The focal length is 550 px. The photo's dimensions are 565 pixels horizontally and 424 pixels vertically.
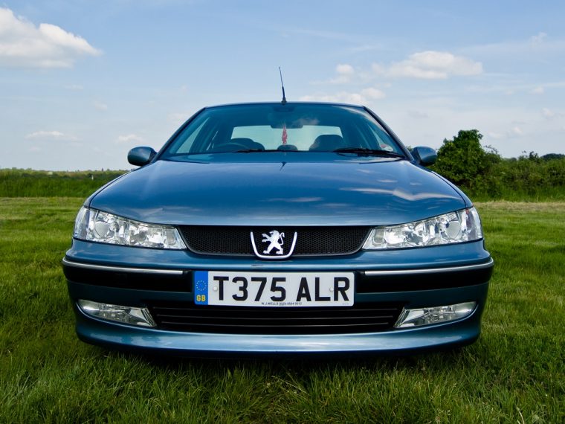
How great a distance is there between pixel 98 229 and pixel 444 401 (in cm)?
137

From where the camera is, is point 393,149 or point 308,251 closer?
point 308,251

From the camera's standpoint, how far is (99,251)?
2.01m

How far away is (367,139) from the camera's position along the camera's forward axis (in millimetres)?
3178

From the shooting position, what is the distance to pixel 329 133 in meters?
3.19

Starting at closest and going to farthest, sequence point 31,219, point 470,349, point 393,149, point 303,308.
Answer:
1. point 303,308
2. point 470,349
3. point 393,149
4. point 31,219

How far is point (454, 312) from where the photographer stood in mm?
2051

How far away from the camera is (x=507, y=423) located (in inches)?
68.9

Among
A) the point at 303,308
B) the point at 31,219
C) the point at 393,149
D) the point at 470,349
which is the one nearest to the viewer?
the point at 303,308

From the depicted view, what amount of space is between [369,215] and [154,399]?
0.97 metres

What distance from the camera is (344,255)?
1.90 m

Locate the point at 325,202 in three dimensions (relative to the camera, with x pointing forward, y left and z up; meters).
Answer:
(1.99, -0.15, 0.03)

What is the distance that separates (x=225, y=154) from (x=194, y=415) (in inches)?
56.1

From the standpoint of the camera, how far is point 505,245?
6094 millimetres

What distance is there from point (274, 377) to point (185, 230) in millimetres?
667

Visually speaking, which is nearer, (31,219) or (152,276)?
(152,276)

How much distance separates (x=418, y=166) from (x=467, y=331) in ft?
3.00

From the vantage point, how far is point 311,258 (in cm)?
188

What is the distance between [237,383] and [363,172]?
101 cm

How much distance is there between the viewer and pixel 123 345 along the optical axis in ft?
6.60

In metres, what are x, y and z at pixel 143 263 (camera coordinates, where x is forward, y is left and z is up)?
(1.94, 0.48, -0.18)

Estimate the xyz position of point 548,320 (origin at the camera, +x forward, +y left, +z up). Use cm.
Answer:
(299, -143, -59)

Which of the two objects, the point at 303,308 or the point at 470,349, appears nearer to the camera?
the point at 303,308
